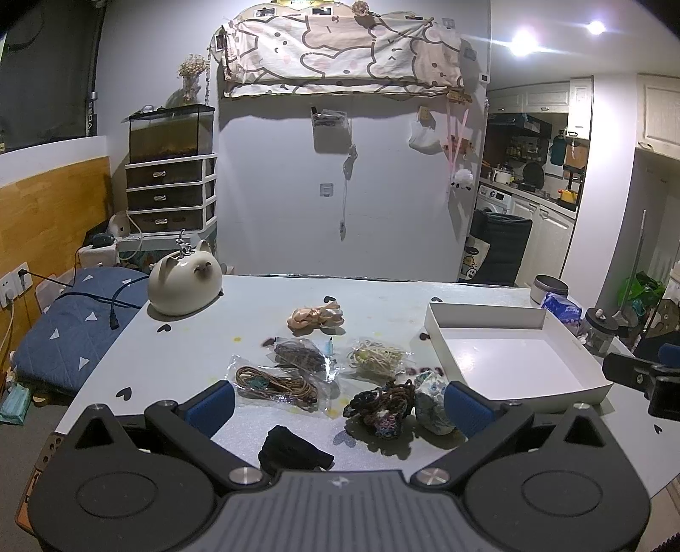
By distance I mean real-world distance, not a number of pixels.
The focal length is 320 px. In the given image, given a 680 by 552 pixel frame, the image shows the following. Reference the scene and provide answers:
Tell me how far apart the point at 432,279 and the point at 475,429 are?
4.744ft

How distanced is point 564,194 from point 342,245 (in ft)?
5.84

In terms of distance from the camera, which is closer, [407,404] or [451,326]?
[407,404]

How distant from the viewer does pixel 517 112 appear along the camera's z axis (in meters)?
2.24

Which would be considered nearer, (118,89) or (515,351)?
(515,351)

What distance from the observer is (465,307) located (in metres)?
0.62

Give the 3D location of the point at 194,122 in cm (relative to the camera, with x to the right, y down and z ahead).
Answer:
(-51.3, -65.9, 90.3)

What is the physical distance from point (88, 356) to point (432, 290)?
35.47 inches

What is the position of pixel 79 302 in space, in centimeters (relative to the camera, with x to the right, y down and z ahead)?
(-78.5, -1.7, 72.6)

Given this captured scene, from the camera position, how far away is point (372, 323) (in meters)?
0.63

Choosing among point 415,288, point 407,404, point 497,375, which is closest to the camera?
point 407,404

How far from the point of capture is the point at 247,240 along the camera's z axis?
1.34 m

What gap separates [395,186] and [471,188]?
355mm

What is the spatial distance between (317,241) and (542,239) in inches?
74.05

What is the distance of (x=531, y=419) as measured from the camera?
0.08 m

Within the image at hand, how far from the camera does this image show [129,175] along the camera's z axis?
0.93m

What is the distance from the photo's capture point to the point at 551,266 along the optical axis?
2.01m

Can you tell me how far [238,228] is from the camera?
131.0 cm

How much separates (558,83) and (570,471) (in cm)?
289.8

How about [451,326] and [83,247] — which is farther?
[83,247]

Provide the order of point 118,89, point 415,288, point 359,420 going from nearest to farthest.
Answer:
point 359,420 → point 415,288 → point 118,89

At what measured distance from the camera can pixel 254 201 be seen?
4.132 ft

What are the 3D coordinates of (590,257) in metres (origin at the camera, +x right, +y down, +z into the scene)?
(1.636, -0.332, 1.569)
